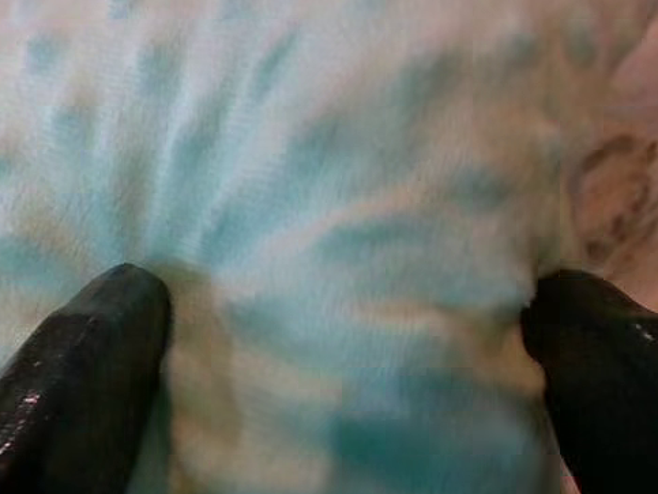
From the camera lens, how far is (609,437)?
0.079 m

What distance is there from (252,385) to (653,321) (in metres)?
0.058

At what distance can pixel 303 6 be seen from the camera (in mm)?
102

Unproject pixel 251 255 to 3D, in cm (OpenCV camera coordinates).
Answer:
(-1.3, 0.1, 9.4)

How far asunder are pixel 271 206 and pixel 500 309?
0.131ft

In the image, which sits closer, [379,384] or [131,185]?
[379,384]

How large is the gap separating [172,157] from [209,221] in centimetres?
1.5

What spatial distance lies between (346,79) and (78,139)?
0.052 m

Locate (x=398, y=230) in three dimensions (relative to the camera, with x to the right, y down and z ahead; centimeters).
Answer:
(1.0, -0.2, 8.5)

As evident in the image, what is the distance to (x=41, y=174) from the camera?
0.101 meters

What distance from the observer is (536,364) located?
0.091 m

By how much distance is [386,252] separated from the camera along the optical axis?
8.4 centimetres

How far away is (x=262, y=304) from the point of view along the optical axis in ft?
0.293

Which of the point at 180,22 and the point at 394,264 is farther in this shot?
the point at 180,22

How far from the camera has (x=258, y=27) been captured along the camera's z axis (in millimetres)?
103

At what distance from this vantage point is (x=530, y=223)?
0.089 meters

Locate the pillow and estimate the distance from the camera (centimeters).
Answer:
(312,204), 9.0 centimeters
